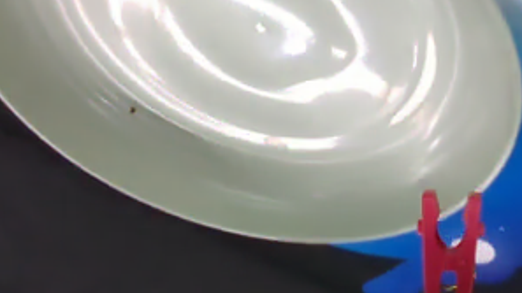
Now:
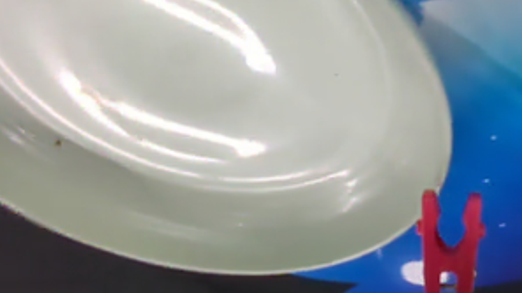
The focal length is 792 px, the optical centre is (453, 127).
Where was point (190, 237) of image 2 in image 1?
[254, 205]
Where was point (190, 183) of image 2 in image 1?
[257, 153]
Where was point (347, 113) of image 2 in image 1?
[414, 87]
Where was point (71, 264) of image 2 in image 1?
[129, 232]
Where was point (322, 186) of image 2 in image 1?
[388, 158]
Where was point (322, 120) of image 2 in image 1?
[389, 93]
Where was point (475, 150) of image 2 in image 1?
out of view
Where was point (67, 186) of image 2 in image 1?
[141, 152]
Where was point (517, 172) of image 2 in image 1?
out of view
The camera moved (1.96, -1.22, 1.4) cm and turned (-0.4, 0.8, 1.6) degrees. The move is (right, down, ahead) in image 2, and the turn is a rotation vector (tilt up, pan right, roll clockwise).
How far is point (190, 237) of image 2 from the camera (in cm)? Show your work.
Match in image 1: (254, 205)
Lens distortion: small
Corrected for the turn = (254, 205) rotated by (0.4, -0.8, -1.6) degrees = (245, 205)
Shift in x = 245 - 190 = 55 px
Pixels from centre = 245 - 453 = -208 px
Depth = (focal length · move right - pixels from centre · move ahead) / shift = (792 · 1.96 - (-208) · 1.4) / 55 = (1552.32 - (-291.2)) / 55 = 1843.52 / 55 = 33.5 cm
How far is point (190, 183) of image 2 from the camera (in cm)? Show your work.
Match in image 1: (257, 153)
Lens distortion: small
Corrected for the turn = (257, 153) rotated by (0.4, -0.8, -1.6) degrees = (246, 153)
Shift in x = 246 - 190 = 56 px
Pixels from centre = 246 - 453 = -207 px
Depth = (focal length · move right - pixels from centre · move ahead) / shift = (792 · 1.96 - (-207) · 1.4) / 56 = (1552.32 - (-289.8)) / 56 = 1842.12 / 56 = 32.9 cm
